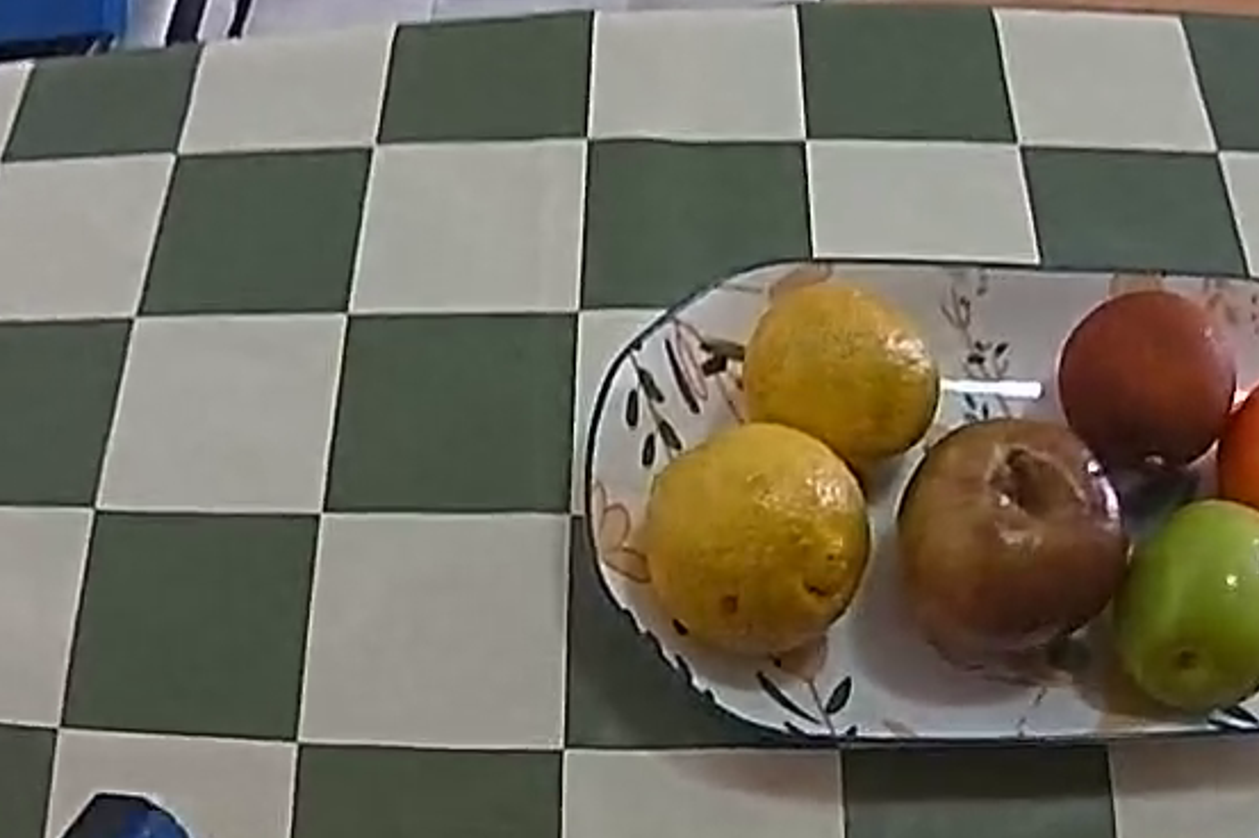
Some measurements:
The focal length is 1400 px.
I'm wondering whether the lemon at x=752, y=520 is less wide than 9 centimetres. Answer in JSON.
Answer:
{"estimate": true}
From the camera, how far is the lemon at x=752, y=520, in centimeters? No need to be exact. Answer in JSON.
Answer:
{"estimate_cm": 35}
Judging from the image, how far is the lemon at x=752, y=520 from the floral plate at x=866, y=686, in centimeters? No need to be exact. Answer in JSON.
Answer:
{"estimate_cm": 7}
